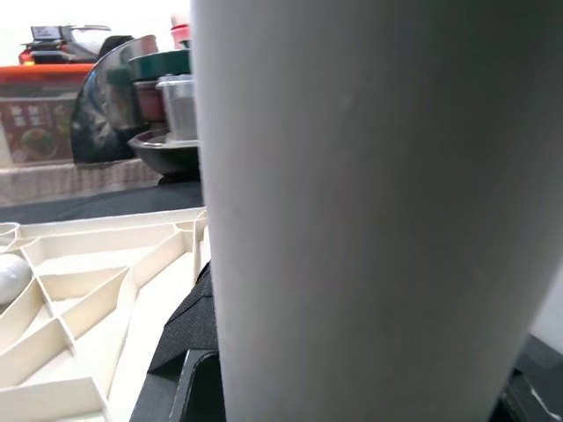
[INFO] sensor-to-point at (544, 76) distance: 1.4 inches
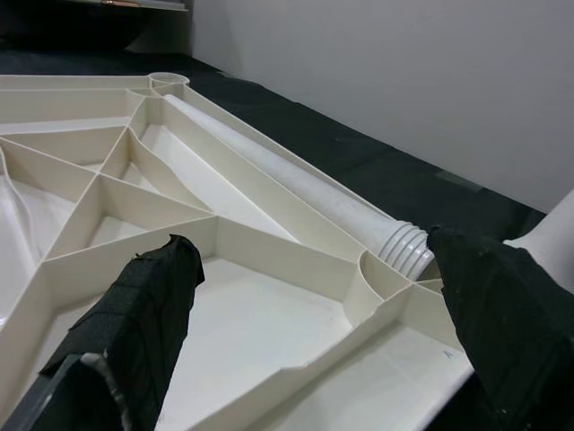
[INFO] sensor-to-point at (78, 173) distance: 10.7 inches
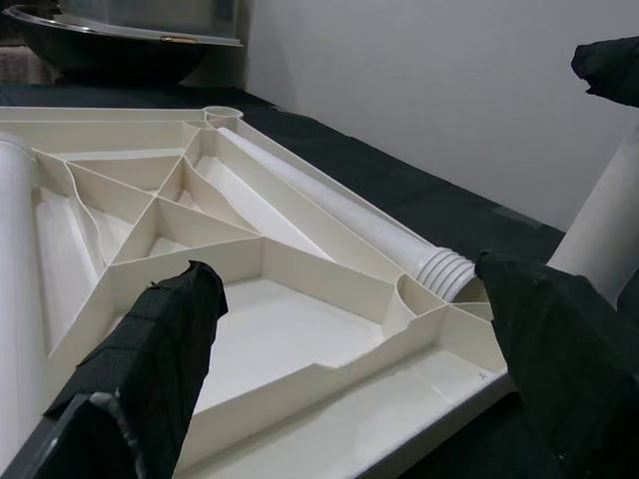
[INFO] sensor-to-point at (304, 144) distance: 23.4 inches
